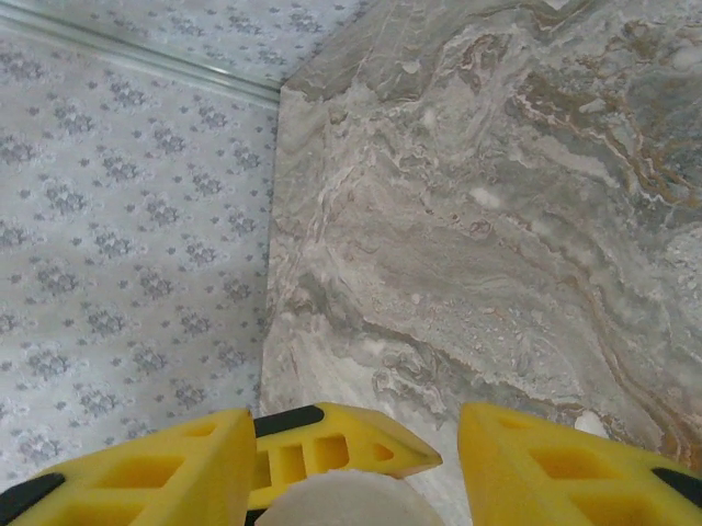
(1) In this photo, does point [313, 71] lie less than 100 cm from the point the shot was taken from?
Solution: yes
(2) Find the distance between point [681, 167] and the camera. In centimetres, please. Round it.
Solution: approximately 23 cm
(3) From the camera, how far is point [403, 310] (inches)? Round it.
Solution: approximately 16 in
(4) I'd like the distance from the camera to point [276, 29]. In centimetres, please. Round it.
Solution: approximately 60 cm
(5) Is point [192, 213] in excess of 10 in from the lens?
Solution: yes
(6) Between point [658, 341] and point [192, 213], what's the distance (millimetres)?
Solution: approximately 649 mm
